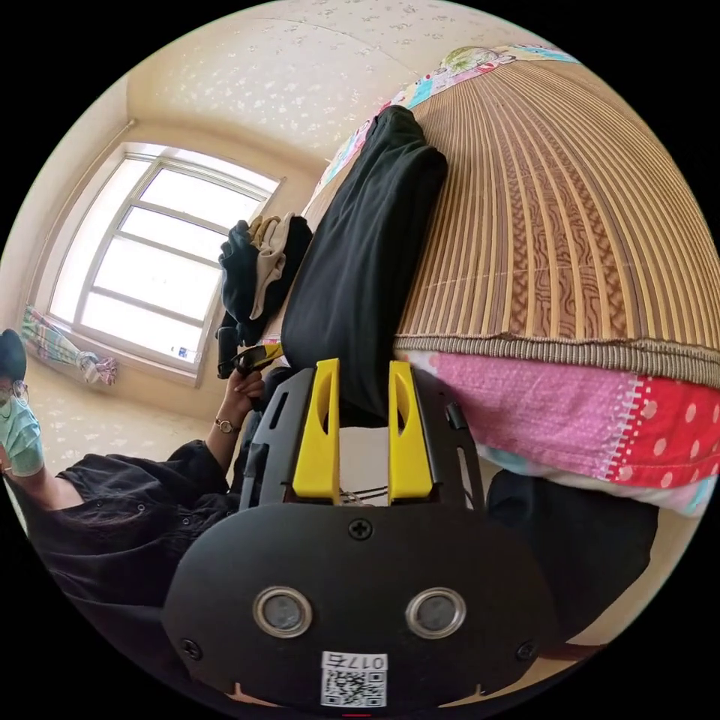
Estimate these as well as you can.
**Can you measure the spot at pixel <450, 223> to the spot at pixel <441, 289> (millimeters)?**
79mm

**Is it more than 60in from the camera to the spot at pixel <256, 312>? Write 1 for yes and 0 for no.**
0

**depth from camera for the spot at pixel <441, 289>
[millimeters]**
153mm

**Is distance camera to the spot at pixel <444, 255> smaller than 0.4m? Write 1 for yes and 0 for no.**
1

